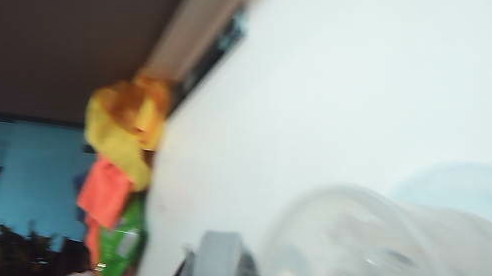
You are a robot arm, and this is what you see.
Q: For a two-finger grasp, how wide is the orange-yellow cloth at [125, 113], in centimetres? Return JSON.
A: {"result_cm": 14.0}
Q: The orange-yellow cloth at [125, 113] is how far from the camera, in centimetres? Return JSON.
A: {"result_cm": 88.3}
